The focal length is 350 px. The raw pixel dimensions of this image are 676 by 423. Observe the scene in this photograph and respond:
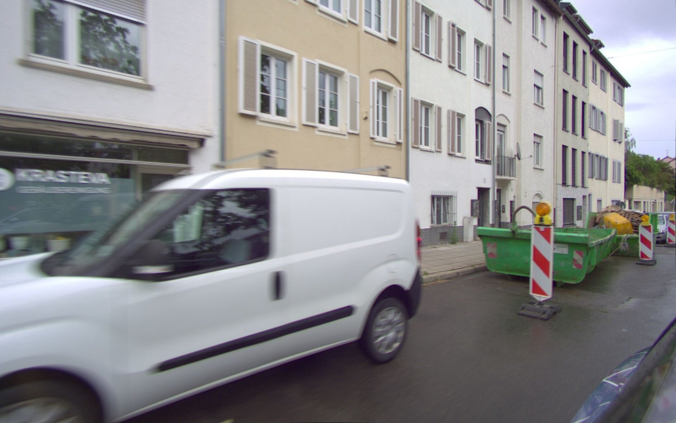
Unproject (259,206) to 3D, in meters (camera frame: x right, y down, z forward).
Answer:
(-0.60, -0.01, 2.84)

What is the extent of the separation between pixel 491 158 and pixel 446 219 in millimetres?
3878

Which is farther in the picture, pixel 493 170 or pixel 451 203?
pixel 493 170

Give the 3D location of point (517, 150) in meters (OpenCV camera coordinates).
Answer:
(9.12, -2.72, 17.38)

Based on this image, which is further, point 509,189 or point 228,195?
point 509,189

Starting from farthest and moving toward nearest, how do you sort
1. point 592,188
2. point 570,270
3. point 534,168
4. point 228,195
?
point 592,188, point 534,168, point 570,270, point 228,195

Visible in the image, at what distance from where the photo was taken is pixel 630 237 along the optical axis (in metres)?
11.8

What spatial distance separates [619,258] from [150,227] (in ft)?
50.2

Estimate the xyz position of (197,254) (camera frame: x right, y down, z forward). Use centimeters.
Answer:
(-143, 48, 368)

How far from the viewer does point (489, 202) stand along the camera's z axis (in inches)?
610

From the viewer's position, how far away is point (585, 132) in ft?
78.4

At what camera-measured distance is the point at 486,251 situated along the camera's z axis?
7809 mm

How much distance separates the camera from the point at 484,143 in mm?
15390

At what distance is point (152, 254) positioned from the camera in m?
3.40

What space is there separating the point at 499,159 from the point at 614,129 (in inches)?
763

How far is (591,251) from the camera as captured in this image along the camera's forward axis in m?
6.52

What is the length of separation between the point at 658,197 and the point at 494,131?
1726 inches

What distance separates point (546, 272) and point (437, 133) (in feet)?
23.3

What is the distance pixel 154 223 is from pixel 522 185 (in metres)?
18.6

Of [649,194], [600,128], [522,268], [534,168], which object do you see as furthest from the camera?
[649,194]

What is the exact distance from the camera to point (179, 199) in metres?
2.32

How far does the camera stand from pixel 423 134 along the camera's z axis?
12.7 metres
